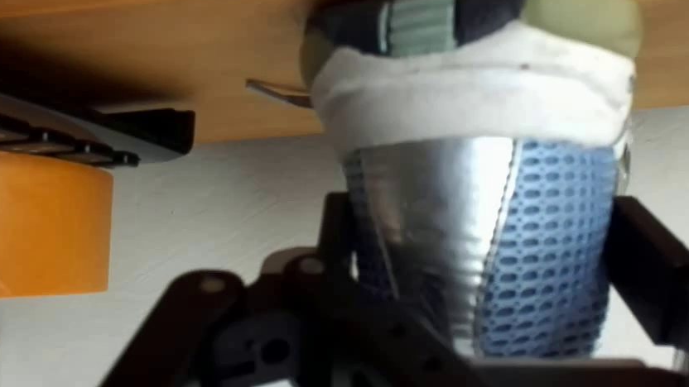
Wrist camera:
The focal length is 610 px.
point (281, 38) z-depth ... 6.9 inches
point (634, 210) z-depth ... 5.8 inches
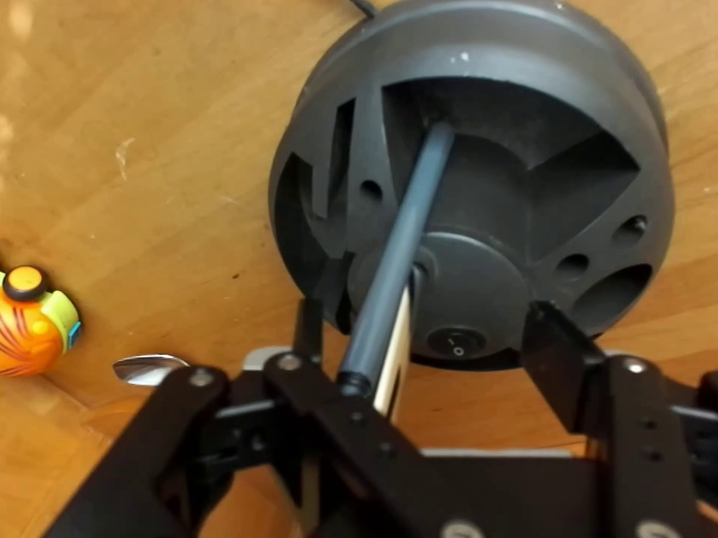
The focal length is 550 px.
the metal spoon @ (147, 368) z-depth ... 17.3 inches
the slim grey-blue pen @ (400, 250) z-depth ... 6.7 inches
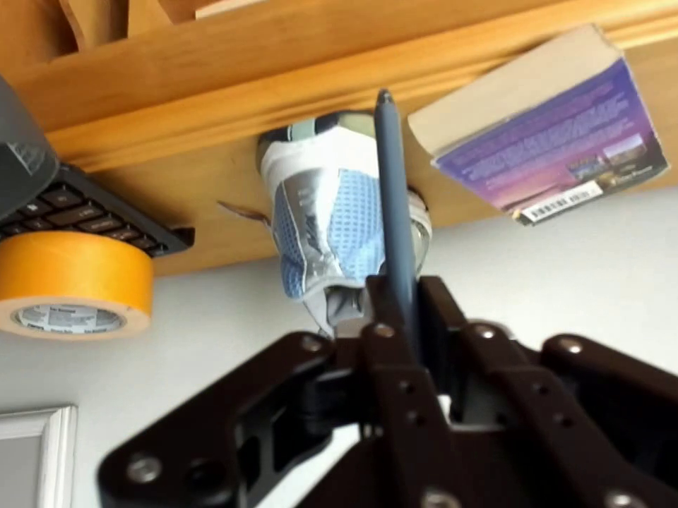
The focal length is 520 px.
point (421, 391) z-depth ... 3.8 inches
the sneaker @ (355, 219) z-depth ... 11.1 inches
